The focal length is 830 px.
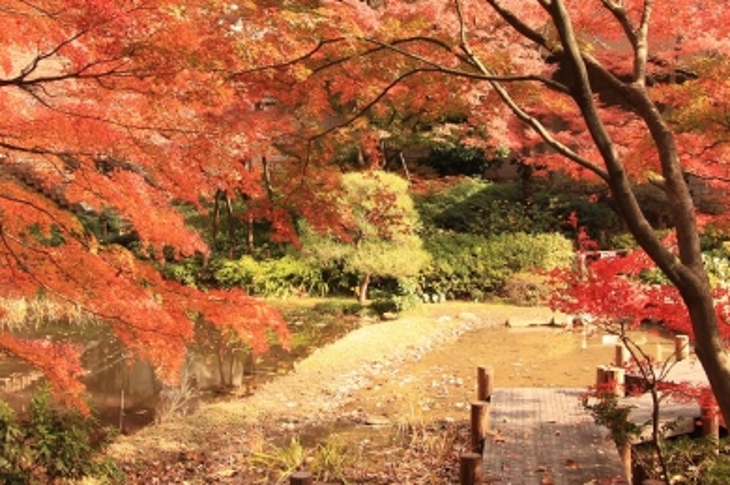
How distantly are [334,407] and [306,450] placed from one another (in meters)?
1.85

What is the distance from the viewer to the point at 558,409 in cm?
964

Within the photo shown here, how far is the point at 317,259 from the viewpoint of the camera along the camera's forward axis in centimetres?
1799

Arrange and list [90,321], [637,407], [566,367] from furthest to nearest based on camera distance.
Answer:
[90,321] → [566,367] → [637,407]

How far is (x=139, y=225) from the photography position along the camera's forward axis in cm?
806

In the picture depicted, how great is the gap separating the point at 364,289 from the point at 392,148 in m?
5.75

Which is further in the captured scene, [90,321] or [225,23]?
[90,321]

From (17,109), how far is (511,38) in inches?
448

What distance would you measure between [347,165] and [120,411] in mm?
11796

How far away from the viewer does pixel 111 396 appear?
11552 mm

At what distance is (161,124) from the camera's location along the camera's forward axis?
6.01 meters

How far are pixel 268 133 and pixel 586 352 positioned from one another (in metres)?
6.42

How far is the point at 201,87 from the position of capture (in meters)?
5.11

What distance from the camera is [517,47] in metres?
16.3

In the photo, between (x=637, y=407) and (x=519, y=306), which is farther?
(x=519, y=306)

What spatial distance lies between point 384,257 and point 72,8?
12585 mm

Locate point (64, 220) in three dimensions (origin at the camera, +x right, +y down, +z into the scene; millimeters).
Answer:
(-2071, -155, 5587)

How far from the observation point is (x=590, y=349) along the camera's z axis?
14.4 meters

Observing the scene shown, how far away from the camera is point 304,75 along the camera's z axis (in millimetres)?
5159

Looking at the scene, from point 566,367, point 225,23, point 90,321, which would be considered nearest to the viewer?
point 225,23

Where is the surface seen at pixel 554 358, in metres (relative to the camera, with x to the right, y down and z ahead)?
(3.07, 1.87, 13.77)

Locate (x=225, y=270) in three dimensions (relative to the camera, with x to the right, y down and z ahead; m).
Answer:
(-3.35, 0.66, 19.70)
